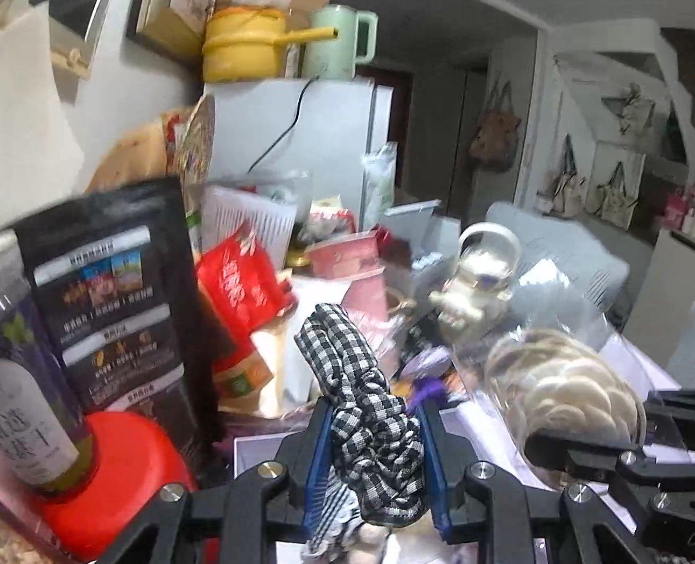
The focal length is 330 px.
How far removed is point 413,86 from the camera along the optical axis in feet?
10.86

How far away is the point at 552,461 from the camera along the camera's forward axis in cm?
10.4

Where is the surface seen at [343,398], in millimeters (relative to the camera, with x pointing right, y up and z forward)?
(-2, -40, 108)

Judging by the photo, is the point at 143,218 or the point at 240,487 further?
the point at 143,218

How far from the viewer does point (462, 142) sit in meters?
2.79

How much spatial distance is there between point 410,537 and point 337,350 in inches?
8.75

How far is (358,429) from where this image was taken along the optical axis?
0.10 metres

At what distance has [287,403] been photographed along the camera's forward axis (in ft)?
0.99

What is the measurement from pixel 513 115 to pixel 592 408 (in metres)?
2.25

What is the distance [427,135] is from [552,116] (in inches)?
74.00

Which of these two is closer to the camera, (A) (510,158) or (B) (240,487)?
(B) (240,487)

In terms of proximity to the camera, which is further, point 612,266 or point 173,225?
point 612,266

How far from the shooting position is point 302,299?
363mm

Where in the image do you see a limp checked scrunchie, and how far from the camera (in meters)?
(368, 415), 0.101 meters

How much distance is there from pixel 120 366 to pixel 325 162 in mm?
785

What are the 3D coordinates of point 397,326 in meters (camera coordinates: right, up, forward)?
(0.053, -0.047, 0.347)

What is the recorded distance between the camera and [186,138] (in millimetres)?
408

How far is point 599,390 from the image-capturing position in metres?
0.10
